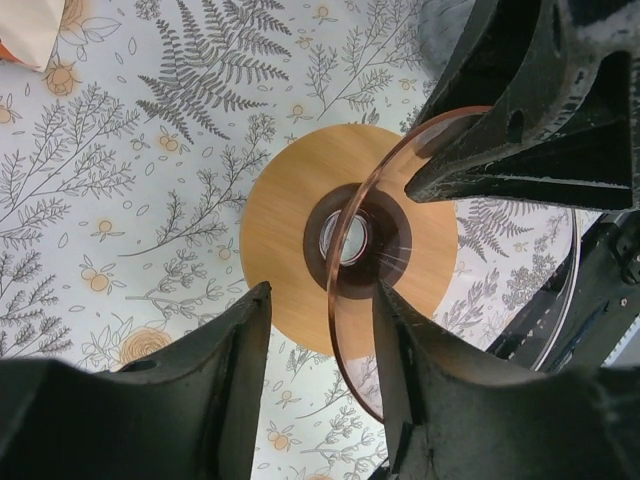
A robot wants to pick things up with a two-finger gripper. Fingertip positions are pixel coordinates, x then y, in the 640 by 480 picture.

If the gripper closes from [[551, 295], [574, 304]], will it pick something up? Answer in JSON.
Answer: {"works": true}

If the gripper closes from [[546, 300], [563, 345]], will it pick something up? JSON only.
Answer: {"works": true}

